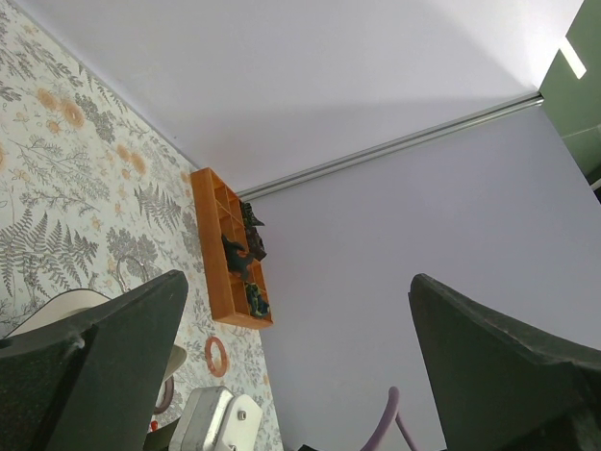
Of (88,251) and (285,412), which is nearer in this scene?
(88,251)

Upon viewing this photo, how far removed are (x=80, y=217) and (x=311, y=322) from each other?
2.302 ft

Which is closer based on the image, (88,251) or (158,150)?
(88,251)

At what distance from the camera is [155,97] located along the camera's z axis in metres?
0.72

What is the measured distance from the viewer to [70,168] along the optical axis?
0.48 m

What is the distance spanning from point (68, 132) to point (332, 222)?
0.74m

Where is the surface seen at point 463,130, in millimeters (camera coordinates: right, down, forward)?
(479, -278, 1091)

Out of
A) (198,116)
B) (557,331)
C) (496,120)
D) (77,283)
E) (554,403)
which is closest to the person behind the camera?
(554,403)

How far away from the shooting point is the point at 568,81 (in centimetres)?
202.3

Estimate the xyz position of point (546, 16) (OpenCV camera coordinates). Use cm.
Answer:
(52.1, -44.2, 78.8)

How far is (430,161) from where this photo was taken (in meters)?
1.09

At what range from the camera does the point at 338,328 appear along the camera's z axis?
101.6 centimetres

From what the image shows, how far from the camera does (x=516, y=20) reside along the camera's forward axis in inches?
30.55

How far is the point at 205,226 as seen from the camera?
815 millimetres

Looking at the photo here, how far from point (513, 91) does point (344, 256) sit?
0.64m

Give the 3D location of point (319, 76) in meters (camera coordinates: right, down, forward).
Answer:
(0.040, -0.313, 0.789)

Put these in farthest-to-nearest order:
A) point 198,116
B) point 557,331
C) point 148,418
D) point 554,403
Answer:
point 557,331 → point 198,116 → point 148,418 → point 554,403

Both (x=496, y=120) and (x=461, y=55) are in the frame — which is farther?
(x=496, y=120)

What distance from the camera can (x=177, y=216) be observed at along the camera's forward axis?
73.5 centimetres

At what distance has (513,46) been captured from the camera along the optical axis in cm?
85.0

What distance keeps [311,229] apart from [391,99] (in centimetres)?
42.2

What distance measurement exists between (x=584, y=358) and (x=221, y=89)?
77.6 cm

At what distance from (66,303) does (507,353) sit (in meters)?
0.29
